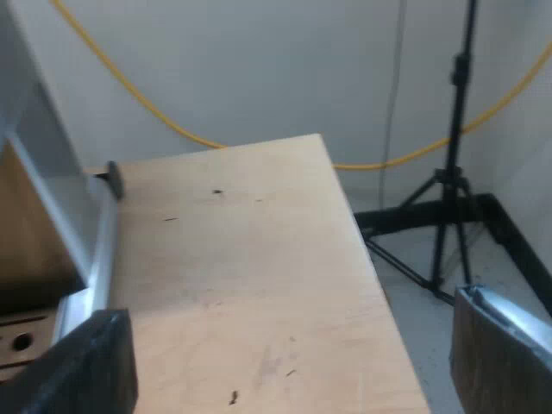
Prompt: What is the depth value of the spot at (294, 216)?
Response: 64.9 cm

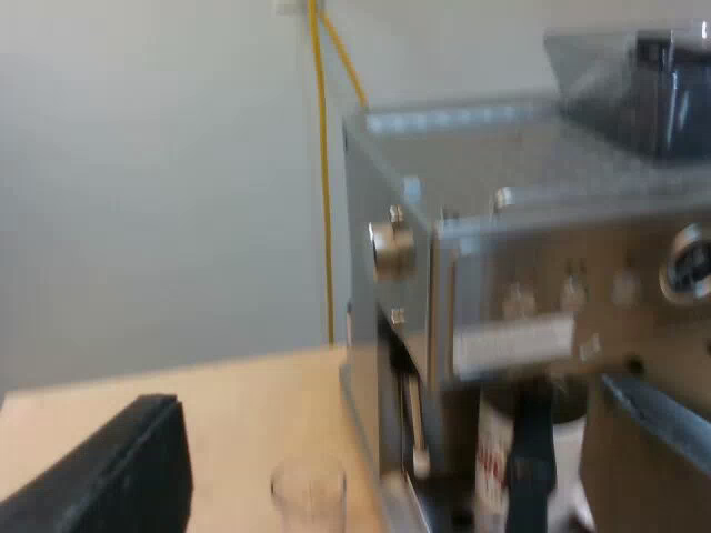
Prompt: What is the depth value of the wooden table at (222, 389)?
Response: 74.2 cm

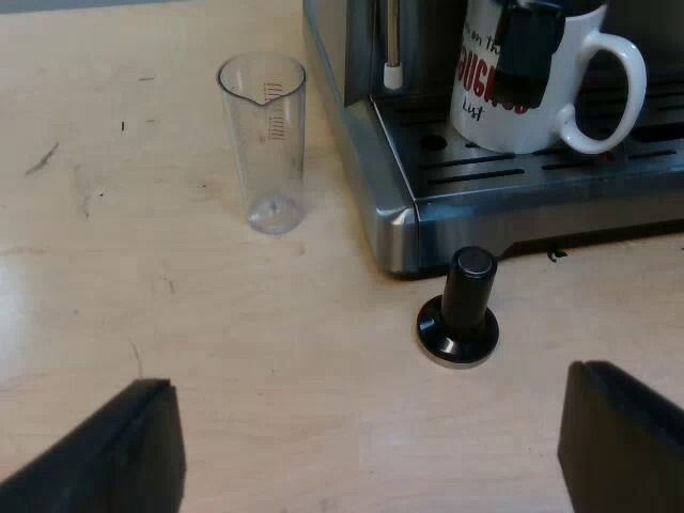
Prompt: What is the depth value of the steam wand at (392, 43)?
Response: 41.2 cm

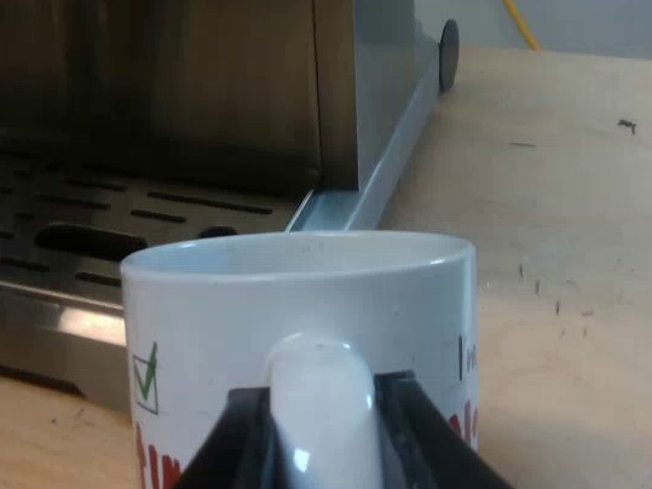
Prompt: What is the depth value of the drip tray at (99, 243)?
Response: 35.1 cm

